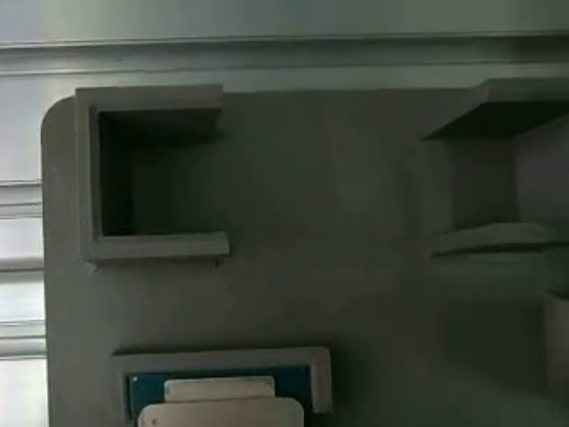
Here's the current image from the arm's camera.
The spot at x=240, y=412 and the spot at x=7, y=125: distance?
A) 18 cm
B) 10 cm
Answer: B
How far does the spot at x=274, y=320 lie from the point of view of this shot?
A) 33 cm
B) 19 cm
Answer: B
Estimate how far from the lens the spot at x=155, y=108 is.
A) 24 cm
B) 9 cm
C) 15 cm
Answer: C
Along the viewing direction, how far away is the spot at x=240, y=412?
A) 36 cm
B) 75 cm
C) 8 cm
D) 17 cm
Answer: D
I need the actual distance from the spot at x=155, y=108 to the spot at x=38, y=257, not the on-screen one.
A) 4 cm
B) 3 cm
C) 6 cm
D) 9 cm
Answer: C
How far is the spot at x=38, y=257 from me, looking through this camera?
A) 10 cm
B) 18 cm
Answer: B
